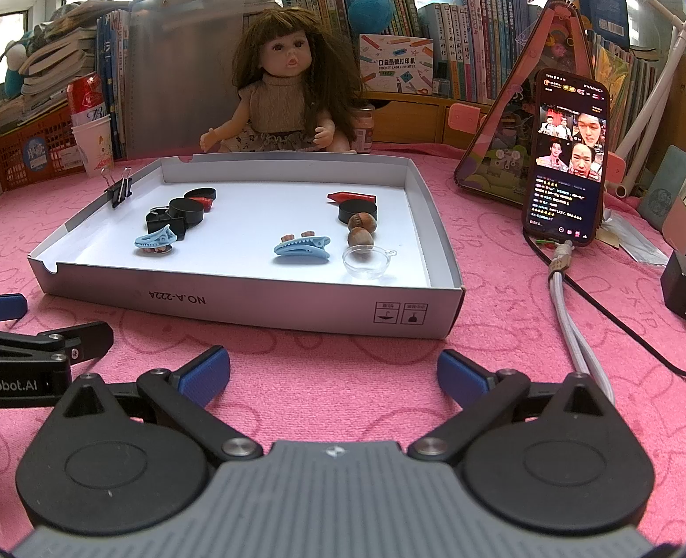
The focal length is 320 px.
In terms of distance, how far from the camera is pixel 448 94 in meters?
0.448

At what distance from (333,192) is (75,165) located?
558mm

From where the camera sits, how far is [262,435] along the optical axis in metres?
0.128

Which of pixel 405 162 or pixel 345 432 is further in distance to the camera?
pixel 405 162

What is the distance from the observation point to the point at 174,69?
41.7cm

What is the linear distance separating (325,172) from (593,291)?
29.0 centimetres

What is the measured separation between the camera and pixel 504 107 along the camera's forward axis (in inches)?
11.07

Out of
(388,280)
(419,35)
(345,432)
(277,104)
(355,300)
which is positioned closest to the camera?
(345,432)

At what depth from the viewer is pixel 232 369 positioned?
154 millimetres

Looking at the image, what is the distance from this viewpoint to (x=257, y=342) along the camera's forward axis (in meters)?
0.169

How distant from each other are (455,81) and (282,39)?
28.3 cm

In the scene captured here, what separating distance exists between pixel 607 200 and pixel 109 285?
2.014ft

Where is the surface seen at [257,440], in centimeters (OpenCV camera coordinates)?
(-3.6, 6.9, 12.5)

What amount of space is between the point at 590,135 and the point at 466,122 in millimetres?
157

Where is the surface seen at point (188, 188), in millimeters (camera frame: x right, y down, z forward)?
(-176, -102, 335)

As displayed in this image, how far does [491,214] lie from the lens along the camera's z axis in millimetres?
311

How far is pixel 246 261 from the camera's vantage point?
0.226 metres

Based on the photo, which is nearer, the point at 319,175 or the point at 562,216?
the point at 562,216

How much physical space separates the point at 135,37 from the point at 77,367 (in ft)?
1.863

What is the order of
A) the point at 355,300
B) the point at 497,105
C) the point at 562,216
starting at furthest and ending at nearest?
1. the point at 497,105
2. the point at 562,216
3. the point at 355,300

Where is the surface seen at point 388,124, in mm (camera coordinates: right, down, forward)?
(72, -241, 473)

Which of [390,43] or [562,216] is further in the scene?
[390,43]

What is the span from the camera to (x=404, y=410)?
140 mm
